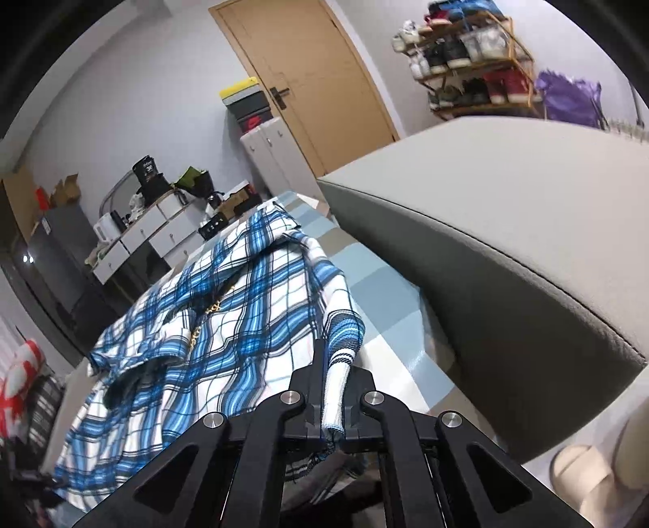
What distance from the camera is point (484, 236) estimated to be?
109mm

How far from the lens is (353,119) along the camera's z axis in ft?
5.522

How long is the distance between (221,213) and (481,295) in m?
1.328

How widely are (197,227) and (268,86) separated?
3.700 ft

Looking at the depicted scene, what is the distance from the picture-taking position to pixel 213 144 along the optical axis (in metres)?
1.468

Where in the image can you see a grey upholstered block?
[507,228]

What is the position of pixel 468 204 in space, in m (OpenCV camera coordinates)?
(0.088, -0.046, 0.136)

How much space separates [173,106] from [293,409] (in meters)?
2.006

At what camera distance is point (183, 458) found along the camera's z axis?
0.048m

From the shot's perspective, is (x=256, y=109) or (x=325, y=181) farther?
(x=256, y=109)

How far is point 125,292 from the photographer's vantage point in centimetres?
139.8

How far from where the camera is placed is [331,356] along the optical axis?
0.101 meters

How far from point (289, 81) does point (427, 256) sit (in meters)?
1.907

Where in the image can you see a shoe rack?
[467,53]

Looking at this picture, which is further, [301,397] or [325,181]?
[325,181]

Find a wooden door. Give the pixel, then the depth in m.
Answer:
[308, 81], 1.433 m

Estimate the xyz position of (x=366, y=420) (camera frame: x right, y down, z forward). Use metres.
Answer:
(0.012, 0.046, 0.070)

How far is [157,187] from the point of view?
1192mm

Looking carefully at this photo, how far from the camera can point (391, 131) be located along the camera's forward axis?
5.937 feet

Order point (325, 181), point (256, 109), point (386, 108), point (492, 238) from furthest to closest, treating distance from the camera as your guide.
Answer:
point (386, 108) → point (256, 109) → point (325, 181) → point (492, 238)
